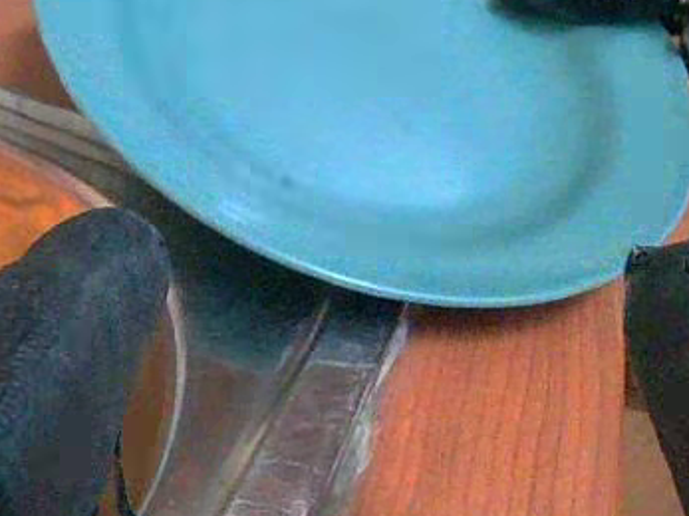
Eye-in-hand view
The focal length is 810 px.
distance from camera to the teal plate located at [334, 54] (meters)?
0.279 m

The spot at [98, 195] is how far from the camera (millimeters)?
235 mm

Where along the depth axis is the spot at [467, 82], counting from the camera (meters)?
0.295 m

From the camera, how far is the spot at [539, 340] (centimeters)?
23.9 cm

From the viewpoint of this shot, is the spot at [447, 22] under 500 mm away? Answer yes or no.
yes

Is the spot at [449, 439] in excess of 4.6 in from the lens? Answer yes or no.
yes

